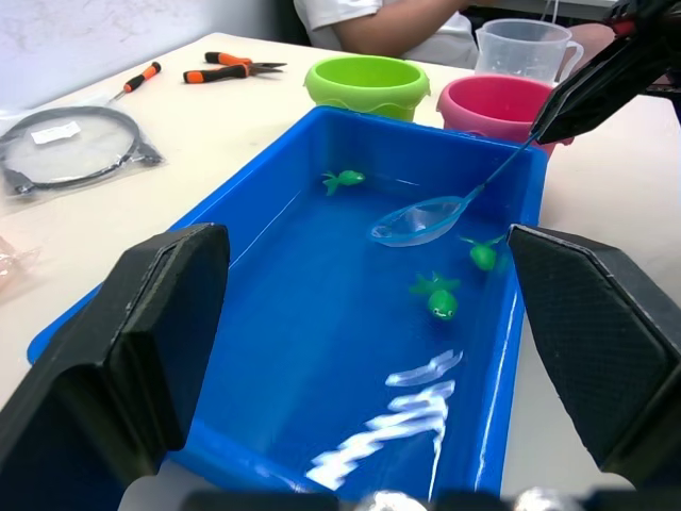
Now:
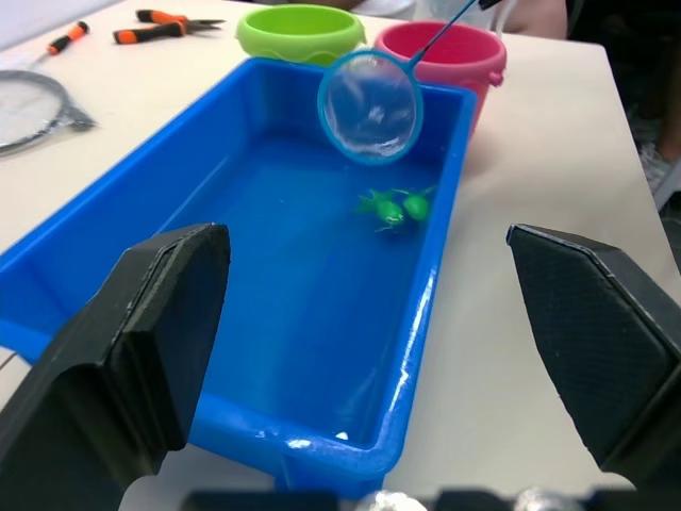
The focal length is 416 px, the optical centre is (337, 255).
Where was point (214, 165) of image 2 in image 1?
[277, 209]
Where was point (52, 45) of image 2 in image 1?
[128, 83]
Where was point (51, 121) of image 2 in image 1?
[124, 156]
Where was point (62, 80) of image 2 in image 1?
[135, 116]
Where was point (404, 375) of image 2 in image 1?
[486, 462]
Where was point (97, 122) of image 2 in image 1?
[164, 159]
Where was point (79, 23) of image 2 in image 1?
[153, 63]
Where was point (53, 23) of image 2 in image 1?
[131, 63]
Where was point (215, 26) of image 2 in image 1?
[277, 68]
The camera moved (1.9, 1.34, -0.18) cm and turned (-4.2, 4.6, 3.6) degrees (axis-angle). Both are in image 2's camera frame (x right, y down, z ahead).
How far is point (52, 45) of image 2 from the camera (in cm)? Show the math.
In image 1: (128, 83)
Lens distortion: too large to triangulate
Depth: about 52.4 cm
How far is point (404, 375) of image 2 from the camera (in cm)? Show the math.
In image 1: (486, 462)
Lens distortion: small
With the camera's turn undone = (486, 462) rotated by (4.2, -4.6, -3.6) degrees = (456, 413)
Shift in x = 456 - 404 = 52 px
Pixels from centre = 456 - 337 = 119 px
Depth = (focal length * move right - pixels from centre * move ahead) / shift = (416 * 1.9 - 119 * (-0.18)) / 52 = (790.4 - (-21.42)) / 52 = 811.82 / 52 = 15.6 cm
